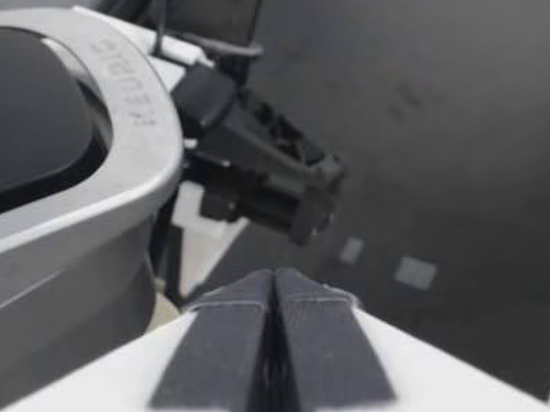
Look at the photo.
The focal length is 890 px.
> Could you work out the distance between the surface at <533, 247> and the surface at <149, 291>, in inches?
12.2 inches
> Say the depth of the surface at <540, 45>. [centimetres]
65.5 centimetres
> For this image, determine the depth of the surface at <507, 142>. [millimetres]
610 millimetres
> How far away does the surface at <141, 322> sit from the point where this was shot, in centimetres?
33.6 centimetres
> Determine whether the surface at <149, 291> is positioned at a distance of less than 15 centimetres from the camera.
no
